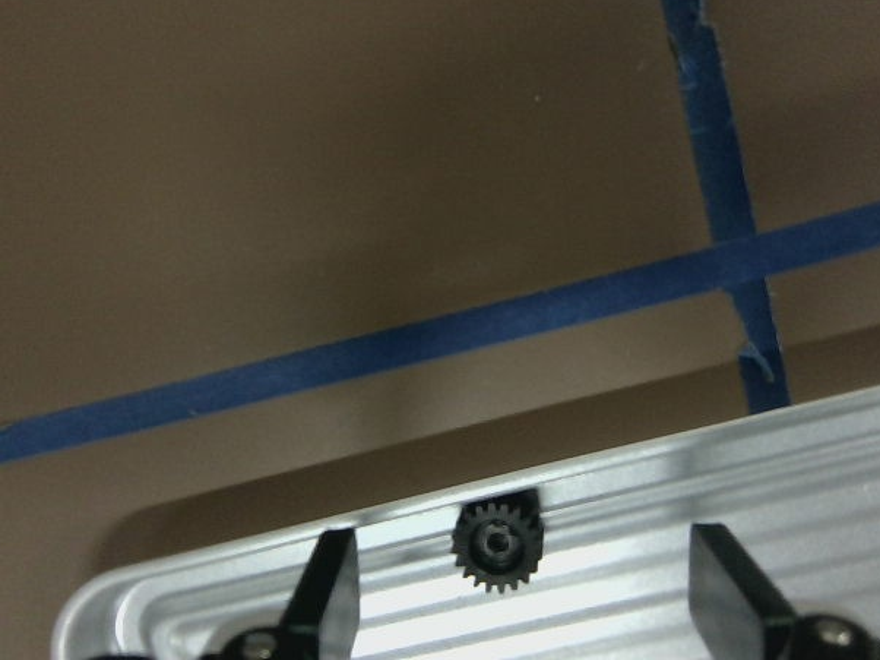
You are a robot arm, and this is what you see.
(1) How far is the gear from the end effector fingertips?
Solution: 0.8 cm
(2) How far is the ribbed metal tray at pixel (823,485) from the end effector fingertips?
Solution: 7.3 cm
